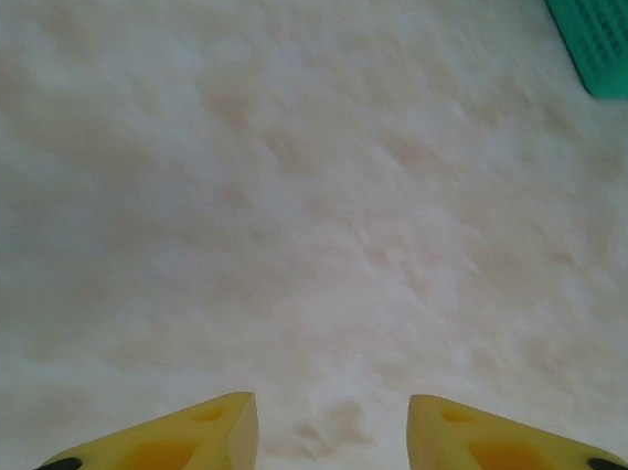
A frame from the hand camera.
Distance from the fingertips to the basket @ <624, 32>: forty-two centimetres.
